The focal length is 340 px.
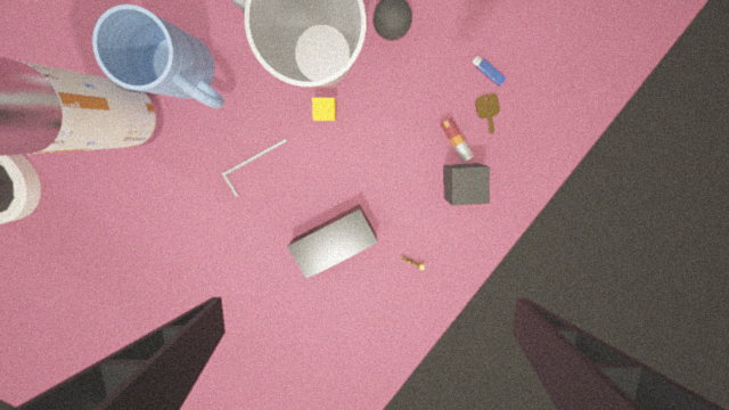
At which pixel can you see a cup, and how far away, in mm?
[305,38], 355 mm

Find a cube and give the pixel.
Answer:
(324, 108)

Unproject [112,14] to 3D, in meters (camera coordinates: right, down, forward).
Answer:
(-0.208, -0.158, 0.279)

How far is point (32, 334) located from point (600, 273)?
1535mm

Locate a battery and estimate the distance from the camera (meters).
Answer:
[457,139], 0.368 meters

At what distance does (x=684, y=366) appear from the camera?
1.332 m

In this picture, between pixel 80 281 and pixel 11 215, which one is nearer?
pixel 11 215

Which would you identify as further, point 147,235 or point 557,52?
point 147,235

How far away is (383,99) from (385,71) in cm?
3.0

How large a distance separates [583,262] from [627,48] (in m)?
1.086

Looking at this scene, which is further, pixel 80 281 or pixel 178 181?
pixel 80 281

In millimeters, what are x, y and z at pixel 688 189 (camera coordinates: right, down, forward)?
(1131, -54, 1178)

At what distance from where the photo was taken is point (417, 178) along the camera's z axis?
1.283ft

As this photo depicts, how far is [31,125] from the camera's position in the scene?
0.752 feet

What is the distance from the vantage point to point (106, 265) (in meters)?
0.413

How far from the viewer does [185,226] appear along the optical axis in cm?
40.3

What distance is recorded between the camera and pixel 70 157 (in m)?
0.385

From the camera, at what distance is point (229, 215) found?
0.400 m

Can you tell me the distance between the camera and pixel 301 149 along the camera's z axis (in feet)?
1.259

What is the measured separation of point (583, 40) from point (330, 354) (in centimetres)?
47.1

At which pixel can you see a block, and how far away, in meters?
[333, 240], 0.377 meters

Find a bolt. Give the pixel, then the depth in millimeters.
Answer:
[419, 265], 407 millimeters

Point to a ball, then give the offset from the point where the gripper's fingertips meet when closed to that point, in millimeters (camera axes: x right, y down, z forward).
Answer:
(392, 18), offset (25, -217, 193)
